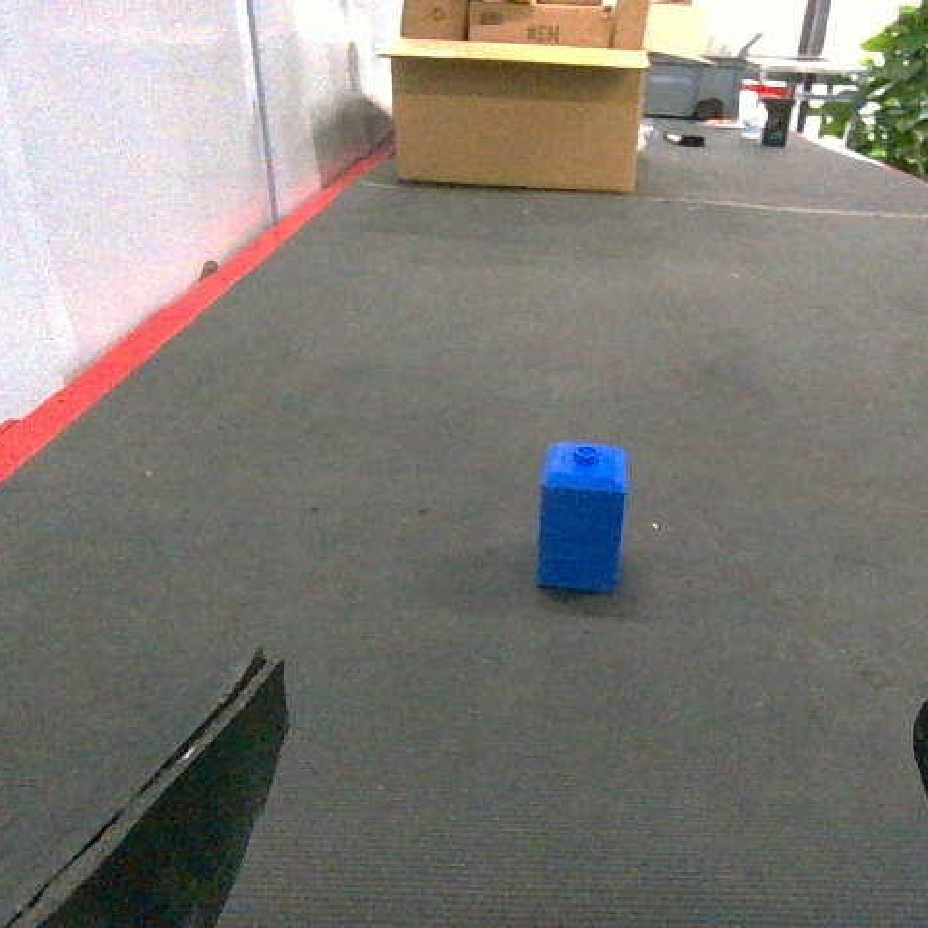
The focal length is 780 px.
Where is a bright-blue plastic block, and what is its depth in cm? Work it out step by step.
Position in the image: (582, 474)
Endpoints: (576, 588), (587, 443)
Size in pixels = sqrt((587 - 576)**2 + (588 - 443)**2) = 145 px
Physical size ~ 8.3 cm
Depth = focal length * physical size / size in pixels = 780 * 8.3 / 145 = 44.6 cm
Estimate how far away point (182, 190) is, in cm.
88.7
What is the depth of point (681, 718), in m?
0.373
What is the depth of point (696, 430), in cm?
63.7
